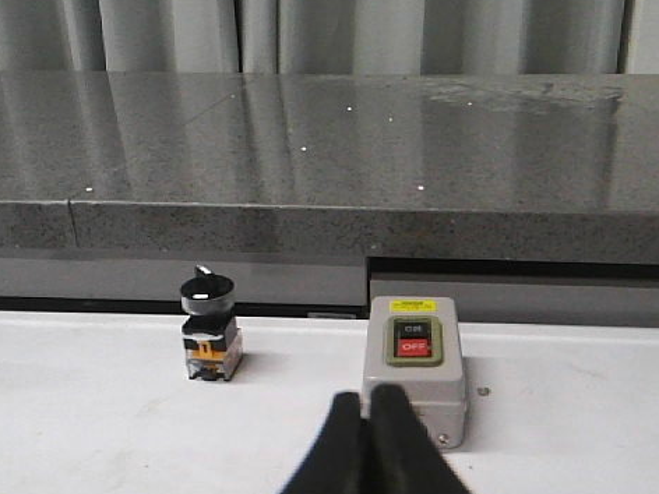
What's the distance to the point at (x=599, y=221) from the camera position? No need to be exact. 47 cm
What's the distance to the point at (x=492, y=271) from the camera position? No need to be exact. 52 cm
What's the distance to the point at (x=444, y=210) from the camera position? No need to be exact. 49 cm
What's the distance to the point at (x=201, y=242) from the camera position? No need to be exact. 52 cm
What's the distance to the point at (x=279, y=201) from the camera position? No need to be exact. 52 cm
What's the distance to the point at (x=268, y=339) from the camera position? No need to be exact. 52 cm
